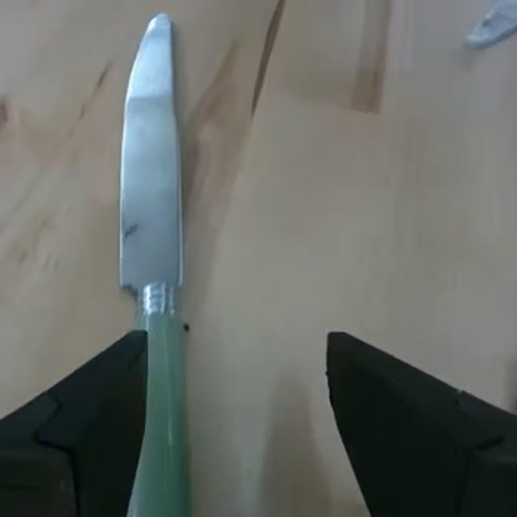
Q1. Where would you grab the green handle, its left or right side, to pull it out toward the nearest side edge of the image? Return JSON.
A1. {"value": "left"}

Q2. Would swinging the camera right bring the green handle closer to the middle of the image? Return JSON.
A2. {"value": "no"}

